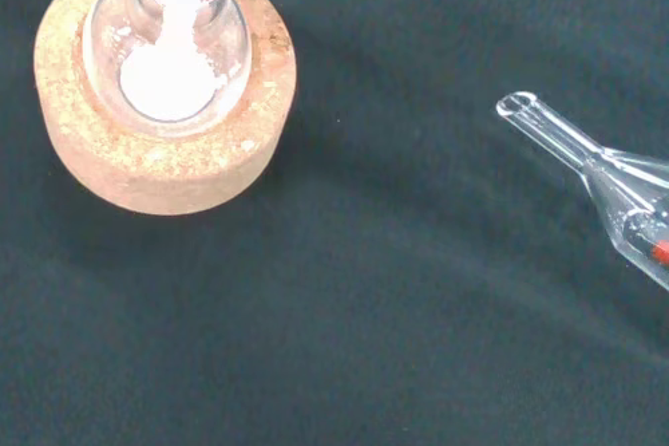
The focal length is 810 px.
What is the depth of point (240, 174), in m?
0.25
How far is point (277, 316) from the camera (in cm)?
25.8
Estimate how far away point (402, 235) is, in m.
0.27
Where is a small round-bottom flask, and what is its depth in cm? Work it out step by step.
Pixel: (167, 54)
Endpoints: (83, 38), (249, 38)
Size in pixels = 249 - 83 = 166 px
Actual size ≈ 4.8 cm
Depth = focal length * actual size / size in pixels = 810 * 4.8 / 166 = 23.4 cm
